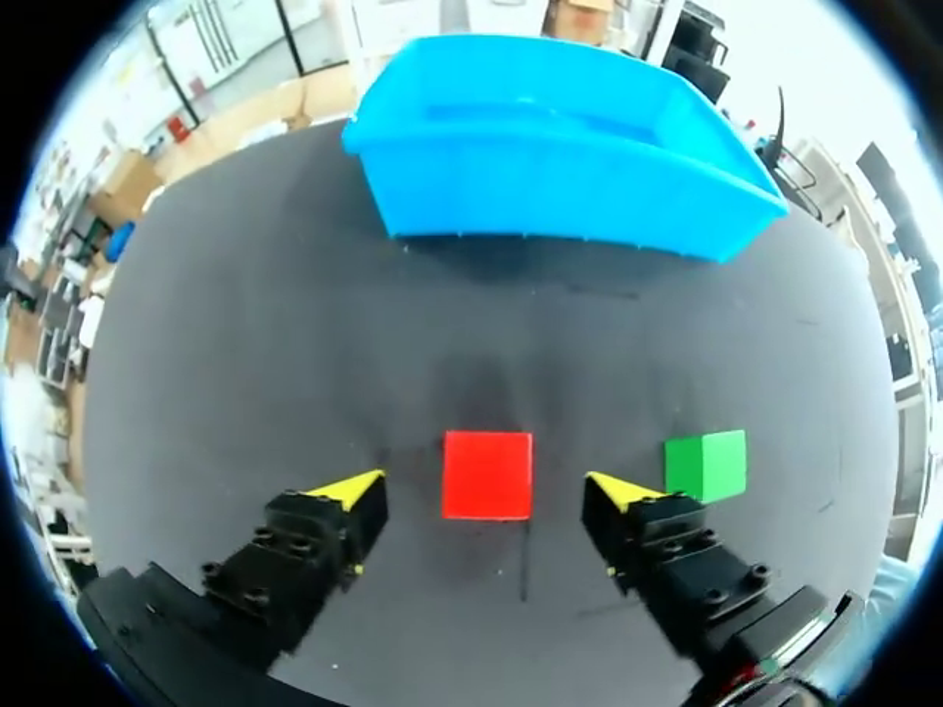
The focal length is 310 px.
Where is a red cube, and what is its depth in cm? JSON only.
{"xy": [486, 475], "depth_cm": 9.7}
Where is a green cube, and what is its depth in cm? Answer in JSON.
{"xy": [707, 461], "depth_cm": 9.9}
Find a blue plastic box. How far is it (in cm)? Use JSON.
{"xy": [559, 156], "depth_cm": 10.2}
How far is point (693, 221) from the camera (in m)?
0.128
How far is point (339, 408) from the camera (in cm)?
12.8
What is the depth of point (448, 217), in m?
0.143
